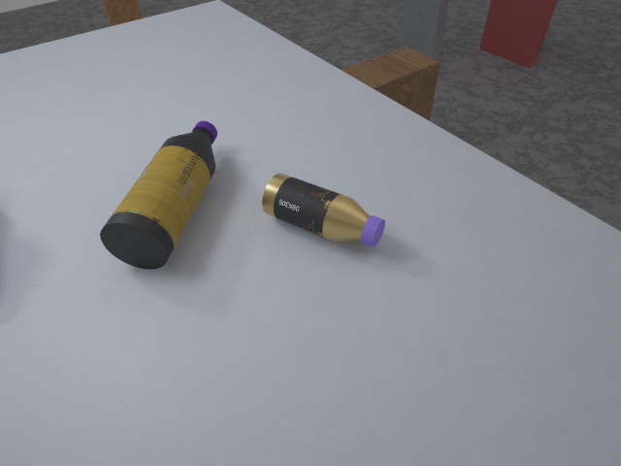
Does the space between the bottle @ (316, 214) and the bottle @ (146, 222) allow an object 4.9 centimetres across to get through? Yes
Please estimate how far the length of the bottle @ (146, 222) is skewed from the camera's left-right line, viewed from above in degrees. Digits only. 80
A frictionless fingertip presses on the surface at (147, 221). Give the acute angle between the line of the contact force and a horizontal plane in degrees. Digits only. 55
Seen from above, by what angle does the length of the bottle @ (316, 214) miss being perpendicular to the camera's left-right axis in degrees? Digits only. 56
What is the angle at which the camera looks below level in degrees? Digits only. 46
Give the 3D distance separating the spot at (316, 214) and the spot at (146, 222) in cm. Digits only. 16.4
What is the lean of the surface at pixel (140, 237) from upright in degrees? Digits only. 0
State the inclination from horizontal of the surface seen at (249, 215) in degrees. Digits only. 0
